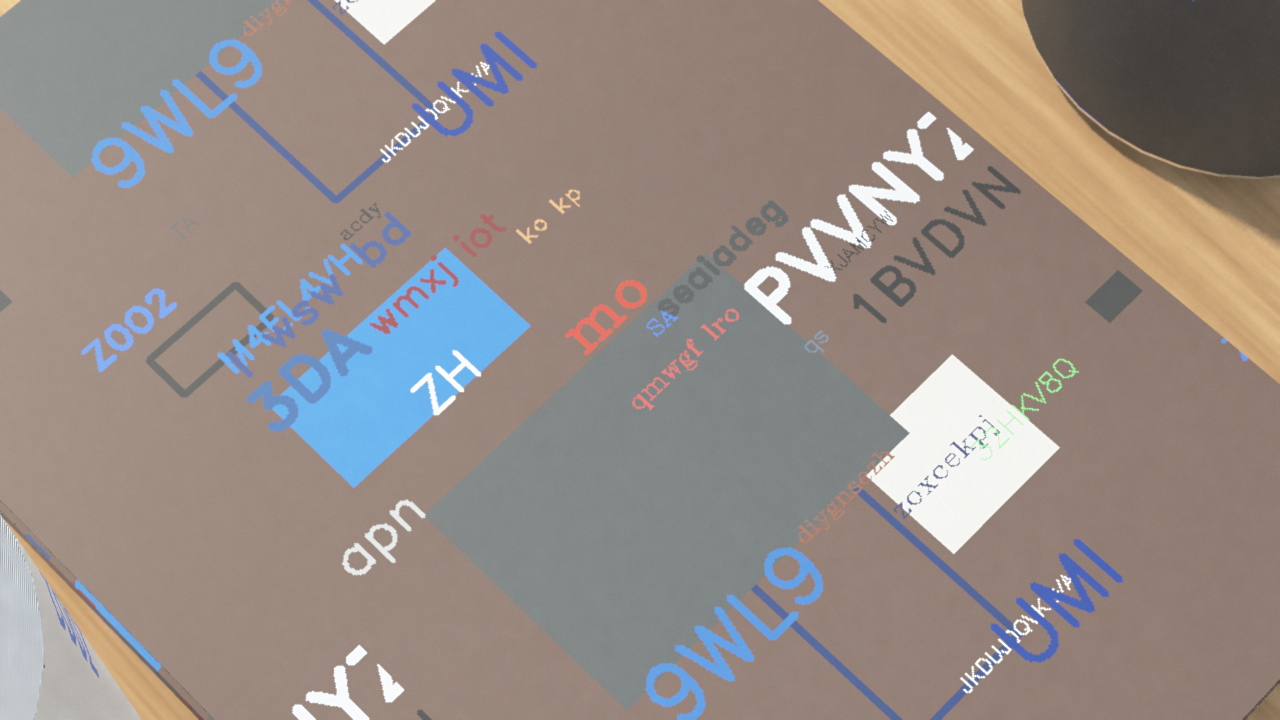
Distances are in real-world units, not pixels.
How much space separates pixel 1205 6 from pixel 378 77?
135 millimetres

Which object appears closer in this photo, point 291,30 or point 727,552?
point 727,552

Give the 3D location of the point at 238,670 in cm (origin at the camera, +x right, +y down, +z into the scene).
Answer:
(-6.0, 4.7, 40.5)

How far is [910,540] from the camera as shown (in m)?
0.41

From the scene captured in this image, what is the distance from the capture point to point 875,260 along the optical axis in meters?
0.43

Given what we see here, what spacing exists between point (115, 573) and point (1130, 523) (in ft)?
0.51

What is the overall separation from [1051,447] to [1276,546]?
37mm

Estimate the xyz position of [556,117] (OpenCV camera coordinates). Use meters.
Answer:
(-0.014, -0.040, 0.441)

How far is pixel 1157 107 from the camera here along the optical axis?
0.43 meters

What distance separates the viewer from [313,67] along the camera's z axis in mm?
445

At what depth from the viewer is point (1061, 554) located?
16.14 inches

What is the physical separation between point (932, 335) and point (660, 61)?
0.07 meters

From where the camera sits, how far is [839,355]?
1.389 ft

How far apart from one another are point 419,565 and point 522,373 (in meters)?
0.04

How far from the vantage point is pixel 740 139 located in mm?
438

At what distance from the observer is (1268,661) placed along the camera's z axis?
403mm

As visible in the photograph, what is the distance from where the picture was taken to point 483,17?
44.8cm

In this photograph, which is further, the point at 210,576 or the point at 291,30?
the point at 291,30

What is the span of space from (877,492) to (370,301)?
0.09 metres

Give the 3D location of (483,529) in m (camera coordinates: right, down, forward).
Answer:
(-0.024, 0.026, 0.413)

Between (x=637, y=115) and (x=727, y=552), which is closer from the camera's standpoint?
(x=727, y=552)
